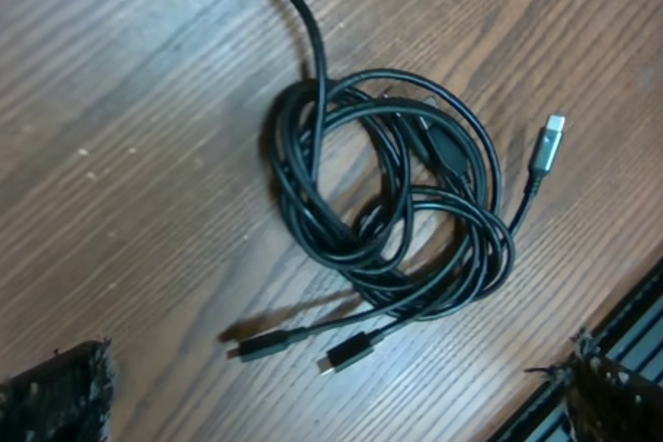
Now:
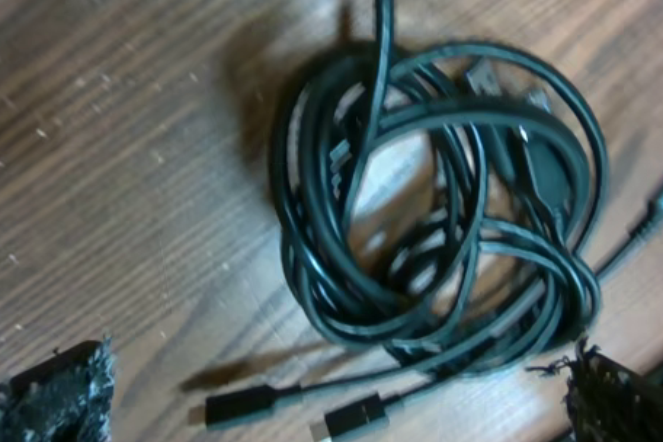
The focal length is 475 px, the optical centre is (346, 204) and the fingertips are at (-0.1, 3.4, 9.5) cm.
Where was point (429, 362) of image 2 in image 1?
[397, 302]
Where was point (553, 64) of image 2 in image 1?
[436, 82]
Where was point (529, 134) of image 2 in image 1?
[427, 123]
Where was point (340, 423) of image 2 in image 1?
[339, 356]
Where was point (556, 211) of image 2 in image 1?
[463, 178]
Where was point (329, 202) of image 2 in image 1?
[303, 166]
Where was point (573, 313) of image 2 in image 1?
[496, 254]
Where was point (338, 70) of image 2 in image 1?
[298, 93]
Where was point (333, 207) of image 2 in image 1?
[306, 168]
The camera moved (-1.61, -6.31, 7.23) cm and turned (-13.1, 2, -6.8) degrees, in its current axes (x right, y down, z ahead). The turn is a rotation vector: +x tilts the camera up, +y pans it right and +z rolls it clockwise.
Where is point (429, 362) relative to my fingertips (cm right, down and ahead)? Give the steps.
Match in image 1: (397, 302)
Lens distortion: small
Corrected for the turn = (397, 302) rotated by (13.1, -2, 6.8) degrees = (374, 196)
Parallax in y = 196 - 362 = -166 px
Pixels from centre = 196 - 204 = -8 px
Depth = (focal length * move down - pixels from centre * move ahead) / parallax = (475 * (-6.31) - (-8) * 7.23) / (-166) = (-2997.25 - (-57.84)) / (-166) = -2939.41 / (-166) = 17.7 cm
Right of the camera = (x - centre x) * depth / focal length = (429 - 346) * 17.7 / 475 = 3.1 cm
Down from the camera = (y - centre y) * depth / focal length = (362 - 204) * 17.7 / 475 = 5.9 cm
From the fingertips = (right, down, depth) - fingertips = (3.1, 5.9, 17.7) - (-0.1, 3.4, 9.5) = (3.2, 2.5, 8.2) cm
Between the fingers? no
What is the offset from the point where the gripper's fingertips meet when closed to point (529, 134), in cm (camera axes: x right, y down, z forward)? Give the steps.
Match in image 1: (427, 123)
Lens distortion: small
Corrected for the turn = (427, 123) rotated by (13.1, -2, 6.8) degrees = (431, 16)
Parallax in y = 16 - 134 = -118 px
Pixels from centre = 16 - 204 = -188 px
Depth = (focal length * move down - pixels from centre * move ahead) / parallax = (475 * (-6.31) - (-188) * 7.23) / (-118) = (-2997.25 - (-1359.24)) / (-118) = -1638.01 / (-118) = 13.9 cm
Right of the camera = (x - centre x) * depth / focal length = (529 - 346) * 13.9 / 475 = 5.4 cm
Down from the camera = (y - centre y) * depth / focal length = (134 - 204) * 13.9 / 475 = -2.0 cm
From the fingertips = (right, down, depth) - fingertips = (5.4, -2.0, 13.9) - (-0.1, 3.4, 9.5) = (5.5, -5.4, 4.4) cm
Between the fingers? no
